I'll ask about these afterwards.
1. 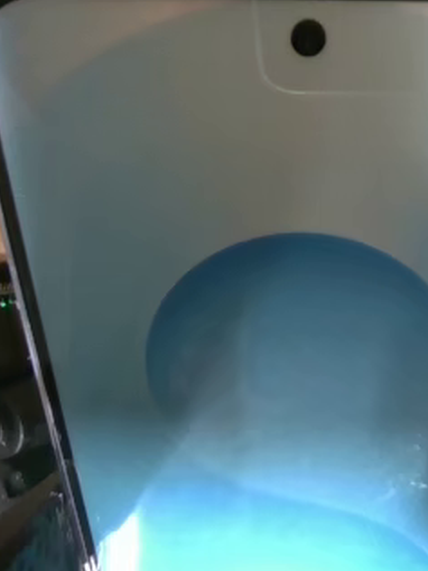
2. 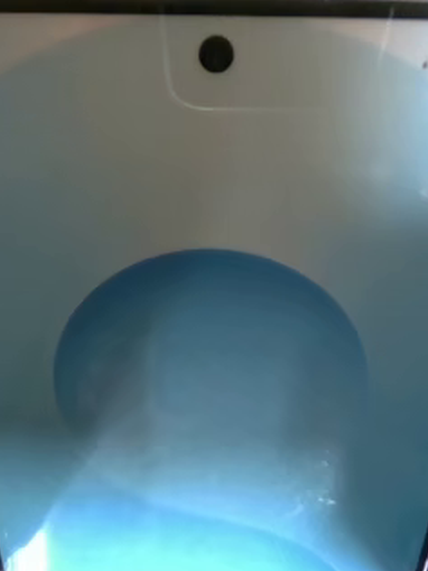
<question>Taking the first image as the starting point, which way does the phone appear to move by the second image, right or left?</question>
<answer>Left.</answer>
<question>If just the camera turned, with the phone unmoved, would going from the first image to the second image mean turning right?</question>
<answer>Yes.</answer>
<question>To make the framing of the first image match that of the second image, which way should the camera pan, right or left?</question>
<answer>Right.</answer>
